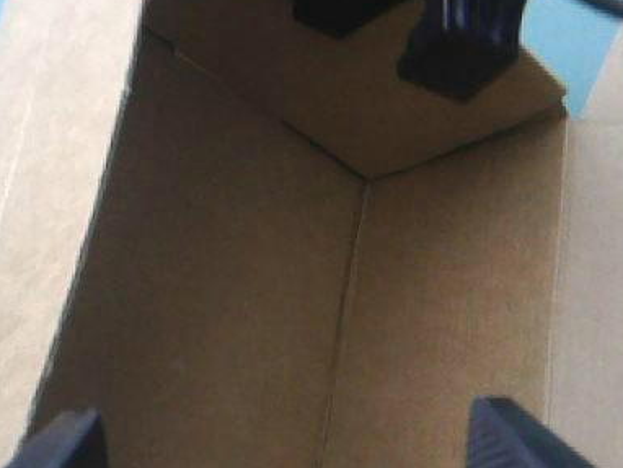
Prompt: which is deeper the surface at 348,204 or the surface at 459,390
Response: The surface at 348,204.

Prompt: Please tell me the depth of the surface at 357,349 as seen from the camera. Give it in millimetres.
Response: 355 millimetres.

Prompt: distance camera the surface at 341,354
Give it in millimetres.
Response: 360 millimetres.

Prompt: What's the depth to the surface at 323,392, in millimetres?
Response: 358 millimetres.

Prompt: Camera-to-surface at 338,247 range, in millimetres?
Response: 375 millimetres.

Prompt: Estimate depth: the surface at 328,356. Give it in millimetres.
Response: 363 millimetres.

